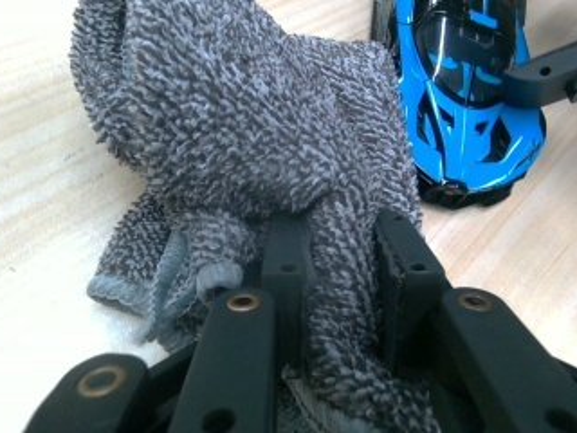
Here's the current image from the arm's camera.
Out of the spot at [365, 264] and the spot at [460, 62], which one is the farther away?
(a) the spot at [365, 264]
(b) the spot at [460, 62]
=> (b)
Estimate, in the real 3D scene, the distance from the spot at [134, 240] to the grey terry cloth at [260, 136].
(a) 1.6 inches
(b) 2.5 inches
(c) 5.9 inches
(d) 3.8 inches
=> (a)
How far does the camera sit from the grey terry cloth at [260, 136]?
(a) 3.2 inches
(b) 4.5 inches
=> (a)
